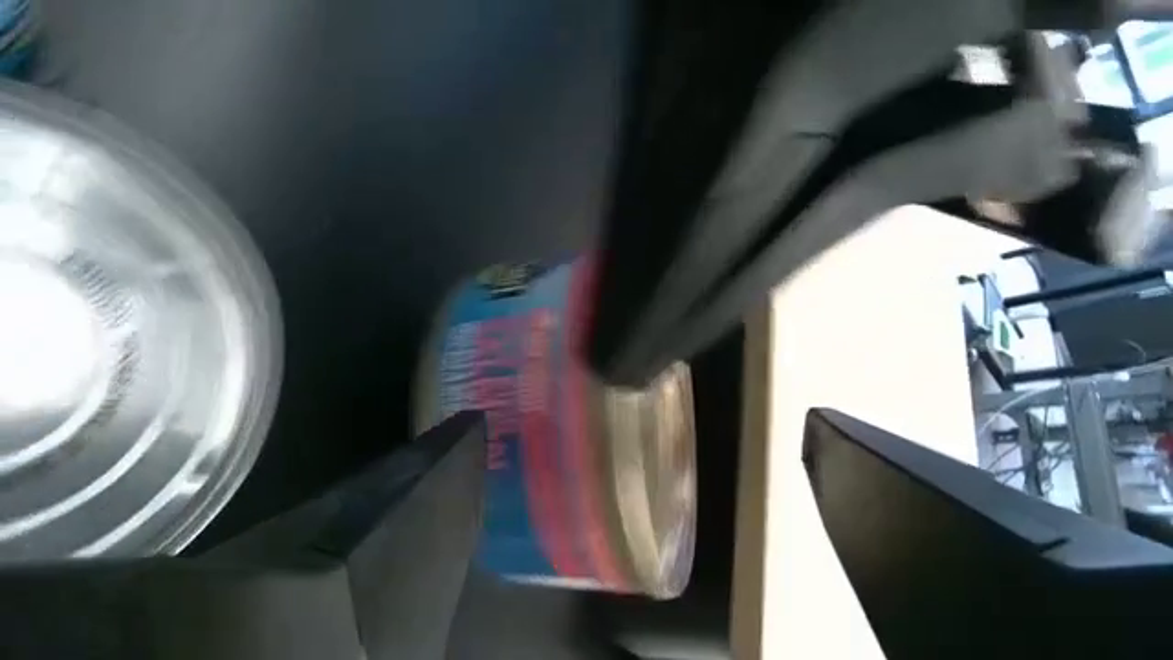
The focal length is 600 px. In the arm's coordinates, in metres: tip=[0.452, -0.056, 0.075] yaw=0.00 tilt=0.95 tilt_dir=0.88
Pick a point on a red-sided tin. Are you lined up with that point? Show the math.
Red-sided tin: pixel (558, 440)
Going straight down, the gripper lands at: (638, 436)
Offset right in the image ≈ -0.010 m
Offset up in the image ≈ -0.001 m
Image right, in the arm's axes = (cos(yaw), sin(yaw)) = (cos(0.00), sin(0.00)) = (1.000, 0.000)
Image up, in the arm's axes = (-sin(yaw), cos(yaw)) = (0.000, 1.000)
Move = offset right × image right + offset up × image up = -0.010 × (1.000, 0.000) + (-0.001) × (0.000, 1.000) = (-0.010, -0.001) m
New position = tip + move = (0.452, -0.056) + (-0.010, -0.001) = (0.442, -0.057) m
Distance to move = √((-0.010)² + (-0.001)²) = 0.010 m
Lined up (within 0.02 m)? 0.010 < 0.02, so yes
